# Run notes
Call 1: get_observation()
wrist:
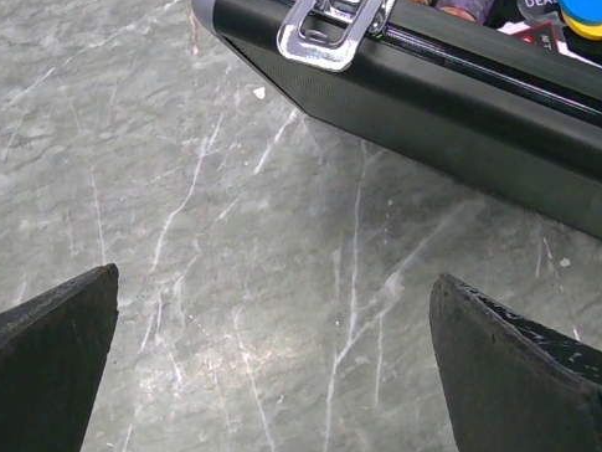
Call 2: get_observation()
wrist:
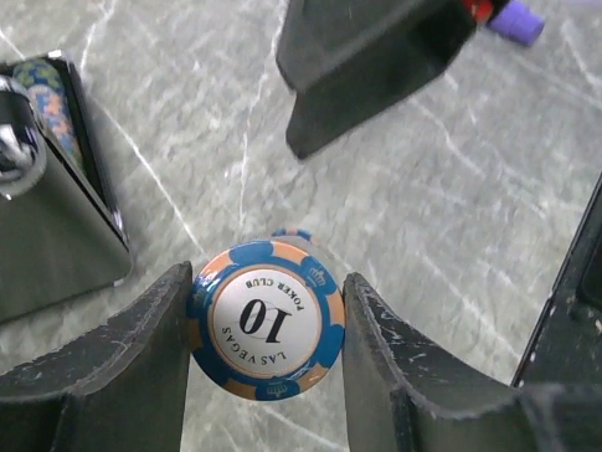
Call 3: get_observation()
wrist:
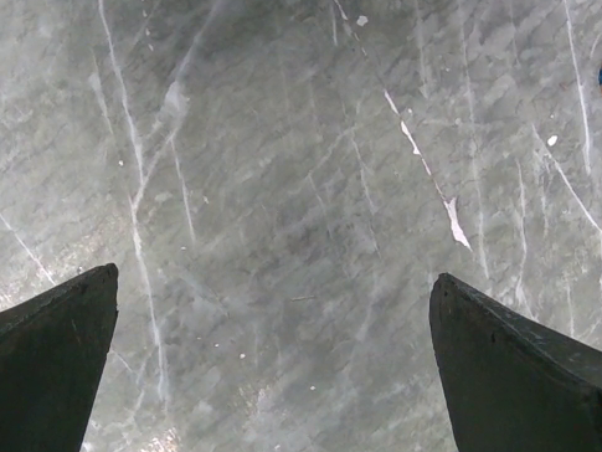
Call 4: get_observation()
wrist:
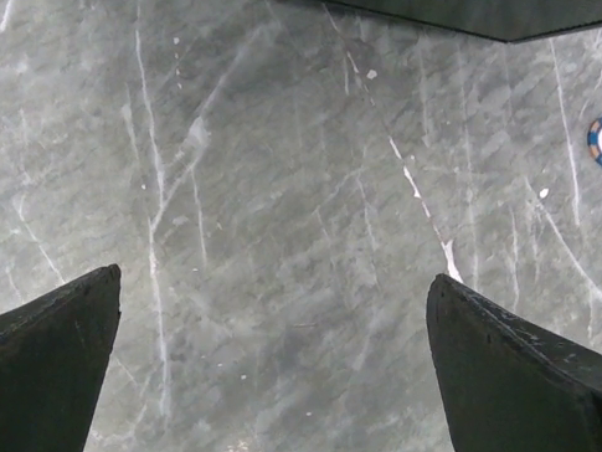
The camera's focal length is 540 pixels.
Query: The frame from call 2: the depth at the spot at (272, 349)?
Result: The spot at (272, 349) sits about 12.9 centimetres away.
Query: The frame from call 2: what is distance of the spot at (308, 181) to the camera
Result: About 42.2 centimetres from the camera.
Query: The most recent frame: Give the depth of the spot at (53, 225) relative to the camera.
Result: Its depth is about 30.4 centimetres.
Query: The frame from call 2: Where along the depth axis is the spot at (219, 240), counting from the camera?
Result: 39.2 centimetres from the camera.
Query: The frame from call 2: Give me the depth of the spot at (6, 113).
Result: Approximately 15.1 centimetres.
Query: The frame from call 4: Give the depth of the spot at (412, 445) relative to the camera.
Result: Roughly 32.6 centimetres from the viewpoint.
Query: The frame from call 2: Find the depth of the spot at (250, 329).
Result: Depth: 12.9 centimetres.
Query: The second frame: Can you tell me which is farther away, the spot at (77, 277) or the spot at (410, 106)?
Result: The spot at (410, 106) is further away.
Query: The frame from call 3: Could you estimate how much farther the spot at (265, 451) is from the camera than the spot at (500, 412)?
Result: Depth difference is 20.2 centimetres.
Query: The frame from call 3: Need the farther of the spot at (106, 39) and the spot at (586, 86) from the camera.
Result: The spot at (586, 86) is the more distant one.
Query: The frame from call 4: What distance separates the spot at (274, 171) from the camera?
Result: I'd estimate 33.4 centimetres.
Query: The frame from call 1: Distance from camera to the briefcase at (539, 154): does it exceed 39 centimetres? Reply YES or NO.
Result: NO.
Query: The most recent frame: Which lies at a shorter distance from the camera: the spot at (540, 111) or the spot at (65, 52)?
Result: The closer one is the spot at (65, 52).
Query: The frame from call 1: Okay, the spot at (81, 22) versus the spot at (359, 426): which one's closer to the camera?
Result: Going with the spot at (359, 426).
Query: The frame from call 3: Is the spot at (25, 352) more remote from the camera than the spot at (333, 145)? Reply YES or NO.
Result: NO.
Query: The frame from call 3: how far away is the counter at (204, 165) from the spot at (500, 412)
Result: It comes to 23.2 centimetres.
